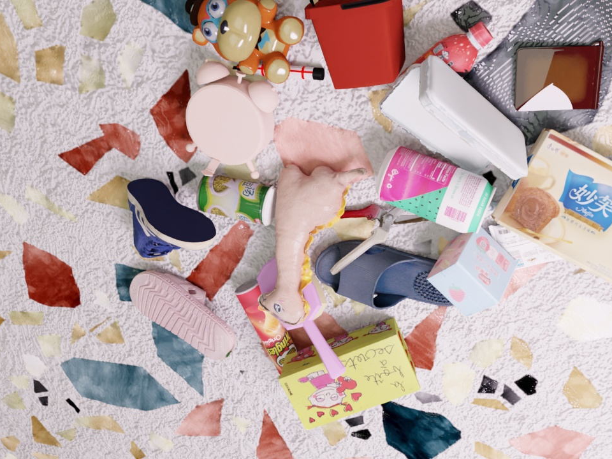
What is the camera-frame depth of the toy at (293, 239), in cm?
93.9
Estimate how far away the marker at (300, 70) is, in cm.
89.2
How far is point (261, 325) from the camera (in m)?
1.053
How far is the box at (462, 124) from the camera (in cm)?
79.6
